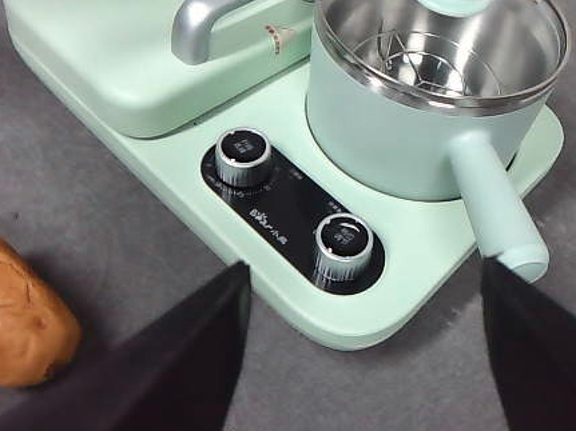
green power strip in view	No
the potato located at (2,306) sideways distance from gripper (inches; positive means left)	+7.2
